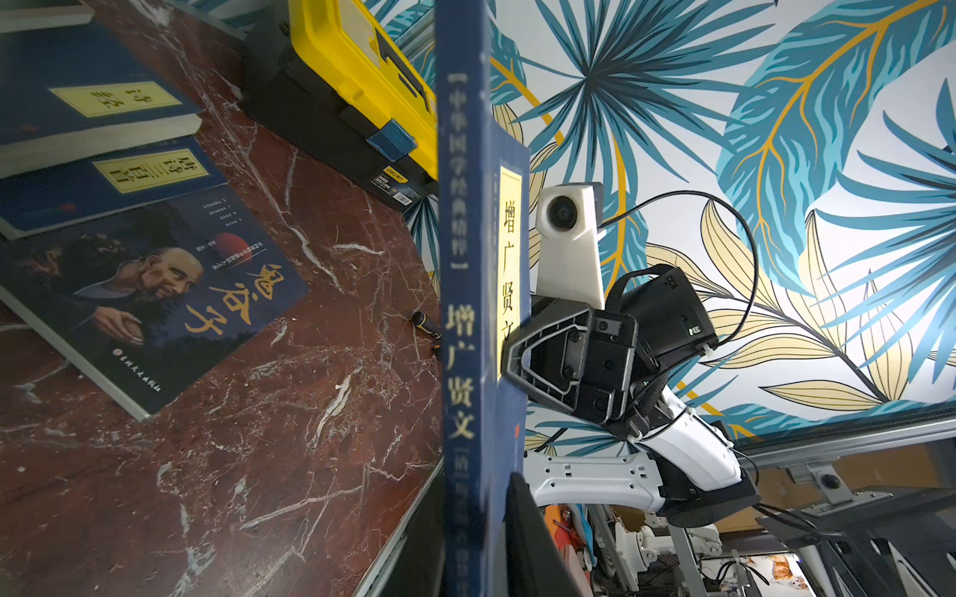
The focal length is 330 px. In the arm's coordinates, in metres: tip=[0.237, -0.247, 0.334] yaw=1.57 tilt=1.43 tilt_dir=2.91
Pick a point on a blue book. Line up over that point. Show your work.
Blue book: pixel (141, 185)
Where the gripper would land: (35, 595)
Gap right in the image ≈ -0.132 m (measured parallel to the ground, though from here the point appears right of the landing spot)
Gap up in the image ≈ 0.267 m
Image right, in the arm's axes = (cos(yaw), sin(yaw)) = (cos(1.57), sin(1.57)) = (0.001, 1.000)
Image up, in the arm's axes = (-sin(yaw), cos(yaw)) = (-1.000, 0.001)
Move = gap right * image right + gap up * image up = -0.132 * (0.001, 1.000) + 0.267 * (-1.000, 0.001) = (-0.267, -0.132) m
New position = tip + move = (0.237, -0.247) + (-0.267, -0.132) = (-0.030, -0.379) m
Length of the move = sqrt((-0.267)^2 + (-0.132)^2) = 0.298 m
Lined up already (within 0.02 m)? 0.298 >= 0.02, so no
